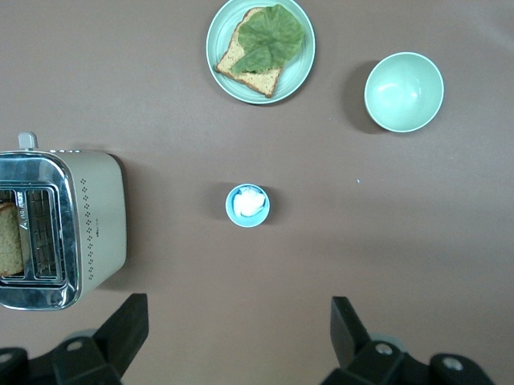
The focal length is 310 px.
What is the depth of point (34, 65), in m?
0.611
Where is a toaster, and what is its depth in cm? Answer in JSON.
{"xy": [60, 229], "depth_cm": 46.9}
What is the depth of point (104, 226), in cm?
55.1
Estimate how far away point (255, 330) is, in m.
0.666
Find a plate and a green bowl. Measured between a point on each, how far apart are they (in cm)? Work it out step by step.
Plate: at (220, 33), depth ≈ 58.1 cm
Green bowl: at (403, 91), depth ≈ 57.8 cm
Difference in the image plane ≈ 36.0 cm
Depth difference = 58.1 - 57.8 = 0.3 cm
Distance = √(difference in the image plane² + depth difference²) = √(36.0² + 0.3²) = 36.0 cm
